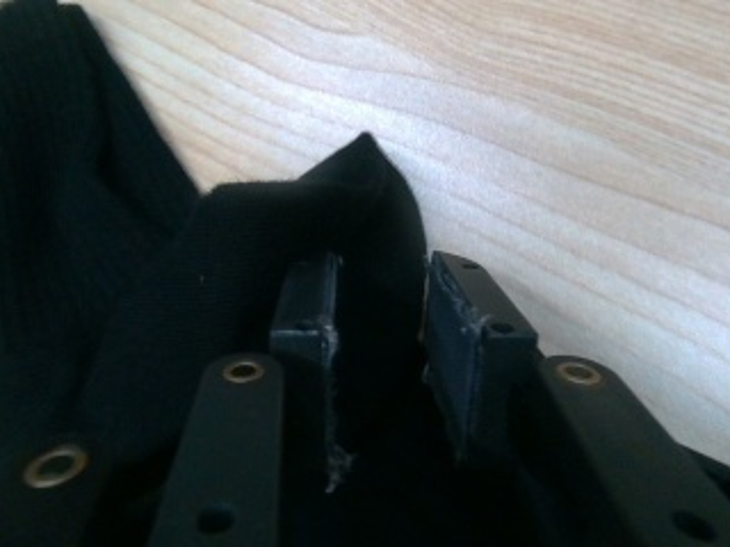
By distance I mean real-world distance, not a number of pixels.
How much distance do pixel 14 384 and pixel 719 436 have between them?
14.4 cm

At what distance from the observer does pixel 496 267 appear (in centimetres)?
11.6

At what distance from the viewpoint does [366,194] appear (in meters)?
0.098

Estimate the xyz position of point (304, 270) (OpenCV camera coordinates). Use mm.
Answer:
(-11, -1, 92)

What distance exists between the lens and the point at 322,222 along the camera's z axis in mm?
97

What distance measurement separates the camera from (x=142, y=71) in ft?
0.472

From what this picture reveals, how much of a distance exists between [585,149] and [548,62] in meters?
0.026

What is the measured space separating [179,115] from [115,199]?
3.5 cm

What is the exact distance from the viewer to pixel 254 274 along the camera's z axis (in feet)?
0.321

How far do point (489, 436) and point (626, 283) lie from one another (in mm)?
55

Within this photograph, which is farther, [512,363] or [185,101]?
[185,101]

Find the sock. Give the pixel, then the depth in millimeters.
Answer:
(55, 229), 115 millimeters

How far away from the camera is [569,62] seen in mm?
128

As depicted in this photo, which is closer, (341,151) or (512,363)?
(512,363)

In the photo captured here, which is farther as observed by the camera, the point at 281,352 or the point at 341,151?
the point at 341,151

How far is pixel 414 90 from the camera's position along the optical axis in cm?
13.1

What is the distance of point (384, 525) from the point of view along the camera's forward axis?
0.083 metres

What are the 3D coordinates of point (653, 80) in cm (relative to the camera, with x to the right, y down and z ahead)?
(6.9, -4.6, 12.4)
